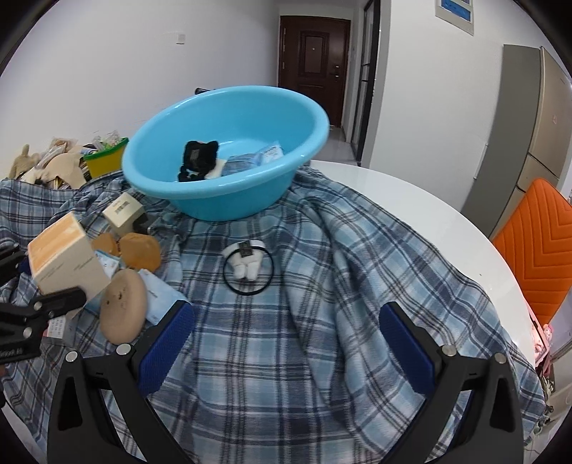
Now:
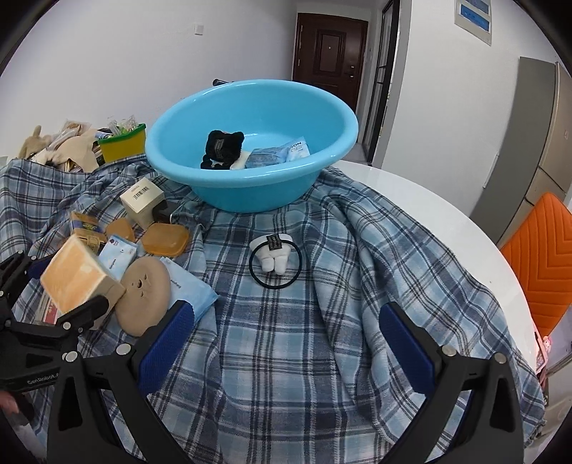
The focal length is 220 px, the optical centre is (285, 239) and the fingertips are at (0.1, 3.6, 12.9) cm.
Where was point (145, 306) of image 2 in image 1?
[125, 317]
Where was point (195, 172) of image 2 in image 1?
[170, 186]
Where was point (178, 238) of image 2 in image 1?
[156, 250]
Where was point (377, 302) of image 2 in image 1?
[351, 305]
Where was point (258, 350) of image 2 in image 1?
[231, 356]
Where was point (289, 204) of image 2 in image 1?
[265, 209]
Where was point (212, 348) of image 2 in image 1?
[186, 355]
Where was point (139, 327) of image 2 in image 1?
[121, 336]
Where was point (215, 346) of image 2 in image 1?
[190, 353]
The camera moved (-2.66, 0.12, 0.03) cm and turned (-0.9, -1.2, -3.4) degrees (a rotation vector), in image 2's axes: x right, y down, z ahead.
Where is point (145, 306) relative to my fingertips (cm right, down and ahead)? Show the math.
In image 1: (125, 317)
Lens distortion: too large to triangulate
Estimated depth ≈ 16.2 cm
Right of the camera ≈ -12.5 cm
Down from the camera ≈ 6.0 cm
Offset = (right, down, depth) - fingertips = (-12.5, 6.0, 16.2) - (0.1, 3.6, 12.9) = (-12.6, 2.4, 3.3) cm
Between the fingers? no
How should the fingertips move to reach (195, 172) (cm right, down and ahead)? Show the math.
In image 1: (170, 186)
Lens distortion: too large to triangulate
Estimated depth ≈ 19.5 cm
Right of the camera ≈ -8.7 cm
Down from the camera ≈ -6.5 cm
Offset = (right, down, depth) - fingertips = (-8.7, -6.5, 19.5) - (0.1, 3.6, 12.9) = (-8.8, -10.1, 6.6) cm
Between the fingers? no
